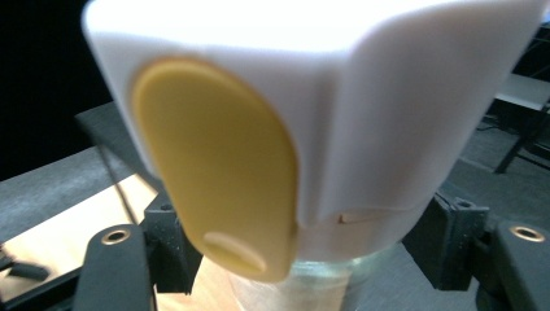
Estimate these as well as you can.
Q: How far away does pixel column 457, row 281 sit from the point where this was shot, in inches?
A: Somewhere near 3.0 in.
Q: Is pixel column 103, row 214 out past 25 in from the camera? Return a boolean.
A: false
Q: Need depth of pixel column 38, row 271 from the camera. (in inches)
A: It's roughly 14.9 in from the lens.
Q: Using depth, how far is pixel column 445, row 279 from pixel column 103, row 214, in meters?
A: 0.534 m or so.
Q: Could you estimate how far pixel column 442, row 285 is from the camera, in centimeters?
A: Close to 7.6 cm.
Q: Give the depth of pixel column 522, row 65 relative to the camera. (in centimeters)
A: Its depth is about 170.5 cm.
